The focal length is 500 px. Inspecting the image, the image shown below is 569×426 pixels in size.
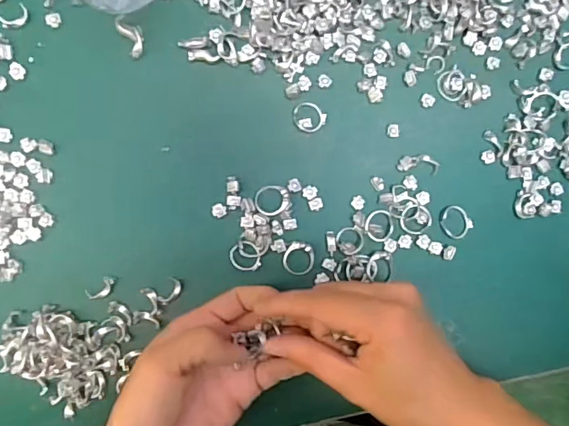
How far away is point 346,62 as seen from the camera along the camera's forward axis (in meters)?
0.35

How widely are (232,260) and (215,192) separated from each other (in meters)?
0.05

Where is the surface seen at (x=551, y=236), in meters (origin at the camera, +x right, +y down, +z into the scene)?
(0.192, 0.017, 0.350)

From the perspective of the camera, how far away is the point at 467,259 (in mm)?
347

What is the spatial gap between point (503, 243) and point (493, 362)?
0.09 meters

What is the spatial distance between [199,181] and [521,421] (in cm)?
24.7

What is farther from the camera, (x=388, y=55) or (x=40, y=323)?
(x=388, y=55)

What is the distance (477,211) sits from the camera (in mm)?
348

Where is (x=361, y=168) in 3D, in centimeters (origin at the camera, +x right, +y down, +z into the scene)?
(5.4, -3.0, 34.7)

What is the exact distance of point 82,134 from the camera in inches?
13.46

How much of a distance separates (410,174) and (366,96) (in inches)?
2.45

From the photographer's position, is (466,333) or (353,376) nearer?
(353,376)

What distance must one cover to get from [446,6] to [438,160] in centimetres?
10.6

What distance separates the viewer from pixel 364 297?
0.24 metres

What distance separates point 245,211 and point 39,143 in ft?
0.46

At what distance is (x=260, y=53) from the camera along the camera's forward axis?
0.35m

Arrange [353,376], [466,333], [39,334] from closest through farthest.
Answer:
[353,376] → [39,334] → [466,333]

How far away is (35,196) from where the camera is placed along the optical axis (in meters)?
0.34

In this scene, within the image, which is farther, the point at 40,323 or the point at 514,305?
the point at 514,305

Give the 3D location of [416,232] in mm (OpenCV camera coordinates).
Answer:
(93, 14, 344)

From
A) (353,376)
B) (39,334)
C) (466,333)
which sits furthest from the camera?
(466,333)

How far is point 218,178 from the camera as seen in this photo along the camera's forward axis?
341 millimetres

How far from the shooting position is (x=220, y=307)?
0.29 m
